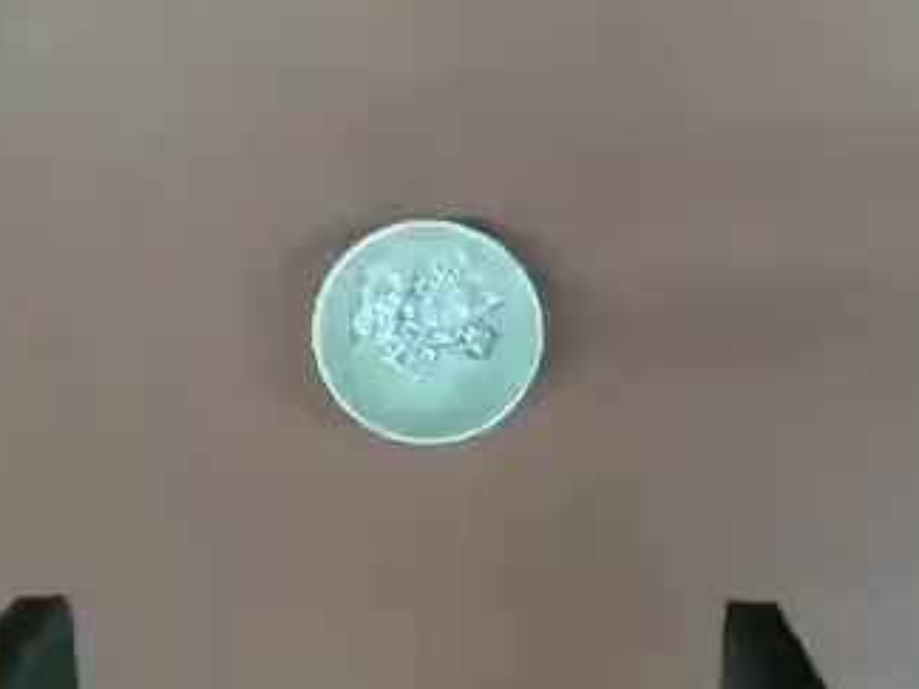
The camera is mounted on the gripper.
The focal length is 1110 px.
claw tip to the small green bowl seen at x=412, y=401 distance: 448 millimeters
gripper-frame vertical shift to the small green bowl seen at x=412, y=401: down: 82 millimeters
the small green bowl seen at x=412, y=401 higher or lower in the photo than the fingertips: higher
